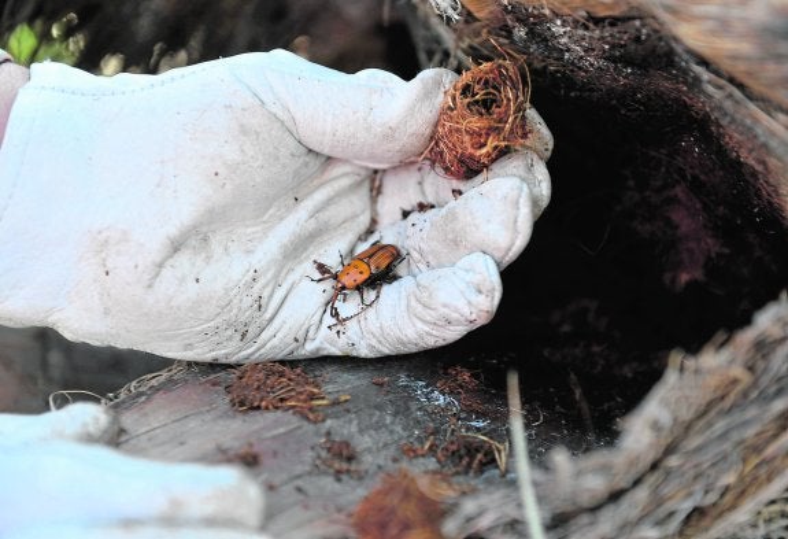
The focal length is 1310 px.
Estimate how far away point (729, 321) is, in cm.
55.0
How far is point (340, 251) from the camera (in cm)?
53.8
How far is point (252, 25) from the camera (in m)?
0.724
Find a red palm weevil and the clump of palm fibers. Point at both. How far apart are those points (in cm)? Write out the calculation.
Red palm weevil: pixel (361, 274), depth ≈ 51.2 cm
Clump of palm fibers: pixel (480, 120), depth ≈ 49.1 cm
Offset across the image ≈ 7.3 cm
Depth offset = 51.2 − 49.1 = 2.1 cm
Total distance = √(offset across the image² + depth offset²) = √(7.3² + 2.1²) = 7.6 cm
